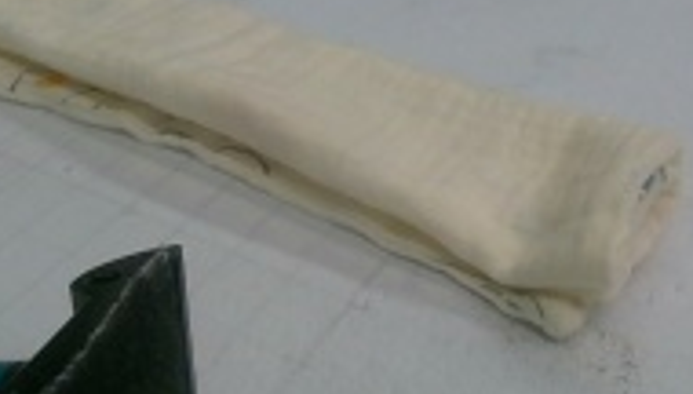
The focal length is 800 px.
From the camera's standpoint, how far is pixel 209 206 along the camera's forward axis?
0.24 meters

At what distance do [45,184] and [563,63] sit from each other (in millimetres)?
192

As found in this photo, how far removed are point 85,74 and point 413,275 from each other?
0.435ft

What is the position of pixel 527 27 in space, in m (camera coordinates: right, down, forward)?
(0.075, -0.070, 0.331)

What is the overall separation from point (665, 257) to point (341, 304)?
95mm

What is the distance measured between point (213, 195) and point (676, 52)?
19.4 cm

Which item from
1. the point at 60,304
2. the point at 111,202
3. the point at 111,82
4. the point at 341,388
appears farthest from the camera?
the point at 111,82

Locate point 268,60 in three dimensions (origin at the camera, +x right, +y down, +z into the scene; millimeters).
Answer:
(-25, -45, 270)

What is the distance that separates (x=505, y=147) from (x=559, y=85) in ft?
0.23

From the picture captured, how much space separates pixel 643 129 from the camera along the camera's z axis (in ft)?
0.73

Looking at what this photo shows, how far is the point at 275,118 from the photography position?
236 millimetres

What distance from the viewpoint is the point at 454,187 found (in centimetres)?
22.1

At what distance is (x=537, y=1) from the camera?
13.70 inches

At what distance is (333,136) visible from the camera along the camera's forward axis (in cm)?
23.0

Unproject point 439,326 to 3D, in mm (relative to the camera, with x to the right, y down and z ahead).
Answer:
(24, 34, 205)

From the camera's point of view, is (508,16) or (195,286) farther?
(508,16)

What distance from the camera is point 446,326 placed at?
0.20 meters

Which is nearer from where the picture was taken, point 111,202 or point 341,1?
point 111,202

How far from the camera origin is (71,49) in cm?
27.5

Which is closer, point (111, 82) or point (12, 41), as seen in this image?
point (111, 82)

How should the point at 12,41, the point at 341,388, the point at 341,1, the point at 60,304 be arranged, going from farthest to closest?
the point at 341,1, the point at 12,41, the point at 60,304, the point at 341,388

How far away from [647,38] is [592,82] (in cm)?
4.6

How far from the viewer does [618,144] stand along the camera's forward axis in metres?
0.22
